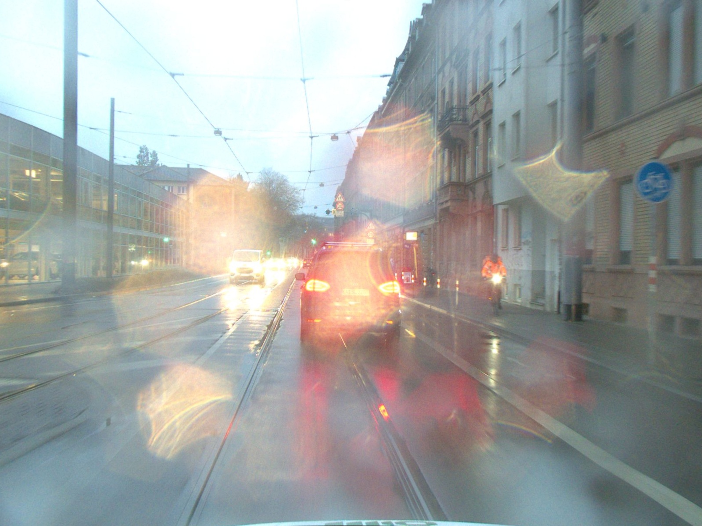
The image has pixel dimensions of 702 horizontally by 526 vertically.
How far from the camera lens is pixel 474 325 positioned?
2137 centimetres

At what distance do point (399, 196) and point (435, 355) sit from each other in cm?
4593

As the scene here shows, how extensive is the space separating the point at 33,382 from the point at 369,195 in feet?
149

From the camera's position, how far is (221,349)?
11761 millimetres

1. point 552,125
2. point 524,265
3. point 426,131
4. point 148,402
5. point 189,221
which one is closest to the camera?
point 148,402

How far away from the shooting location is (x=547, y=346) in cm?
1313

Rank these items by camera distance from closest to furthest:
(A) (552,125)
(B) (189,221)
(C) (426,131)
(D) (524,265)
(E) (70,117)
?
(A) (552,125) < (D) (524,265) < (E) (70,117) < (C) (426,131) < (B) (189,221)

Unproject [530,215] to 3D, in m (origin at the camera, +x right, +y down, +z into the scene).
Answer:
(5.99, -1.50, 23.68)

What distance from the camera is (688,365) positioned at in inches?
404

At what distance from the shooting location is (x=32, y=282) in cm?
3259

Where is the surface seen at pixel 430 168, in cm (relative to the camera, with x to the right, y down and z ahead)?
(481, -544, 4300)

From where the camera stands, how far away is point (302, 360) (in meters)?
11.5

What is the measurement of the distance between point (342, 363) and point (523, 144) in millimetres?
13207

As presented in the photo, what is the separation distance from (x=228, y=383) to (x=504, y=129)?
19.0 metres

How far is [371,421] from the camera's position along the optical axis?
38.6 ft

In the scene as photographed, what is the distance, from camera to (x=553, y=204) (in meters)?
21.6

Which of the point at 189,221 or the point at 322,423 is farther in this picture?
the point at 189,221

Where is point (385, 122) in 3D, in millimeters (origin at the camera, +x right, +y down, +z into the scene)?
(3236, -12541, 66548)

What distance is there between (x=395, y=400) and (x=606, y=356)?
3410mm

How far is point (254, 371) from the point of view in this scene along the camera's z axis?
38.2 feet

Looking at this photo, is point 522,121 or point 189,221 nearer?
point 522,121

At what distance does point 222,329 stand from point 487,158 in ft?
59.5

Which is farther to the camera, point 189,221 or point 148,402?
point 189,221
